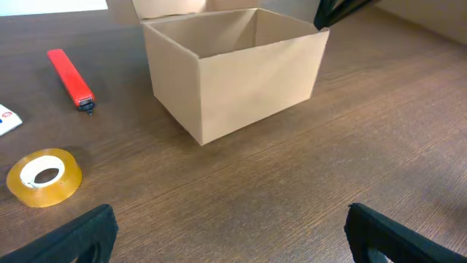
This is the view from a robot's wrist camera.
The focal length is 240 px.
Input: is the orange marker located at (70, 78) thinner than 10 millimeters across
(Y/N)
Output: N
Input: Which one is farther, camera-wise: the yellow tape roll located at (44, 177) or the orange marker located at (70, 78)?
Output: The orange marker
